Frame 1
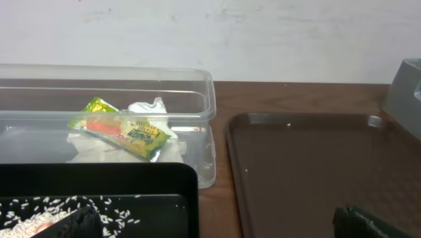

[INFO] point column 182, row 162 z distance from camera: 13.1 inches
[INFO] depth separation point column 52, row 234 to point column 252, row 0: 18.8 inches
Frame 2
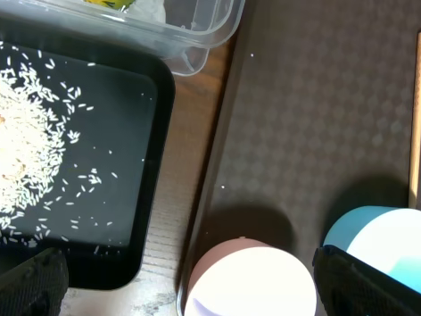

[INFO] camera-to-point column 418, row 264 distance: 12.3 inches
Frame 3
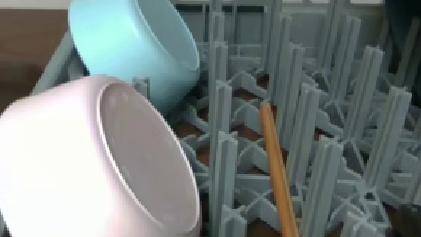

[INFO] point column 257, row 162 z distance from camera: 14.2 inches
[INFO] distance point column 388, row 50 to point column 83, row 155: 13.4 inches
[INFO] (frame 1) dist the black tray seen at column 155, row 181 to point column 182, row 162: 1.6 inches
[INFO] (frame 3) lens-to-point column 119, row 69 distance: 12.5 inches
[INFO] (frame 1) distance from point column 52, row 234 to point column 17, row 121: 10.7 inches
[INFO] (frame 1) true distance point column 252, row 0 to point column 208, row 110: 13.9 inches
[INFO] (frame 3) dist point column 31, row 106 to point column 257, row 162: 7.6 inches
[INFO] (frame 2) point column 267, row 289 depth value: 11.6 inches
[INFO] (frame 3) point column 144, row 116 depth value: 9.7 inches
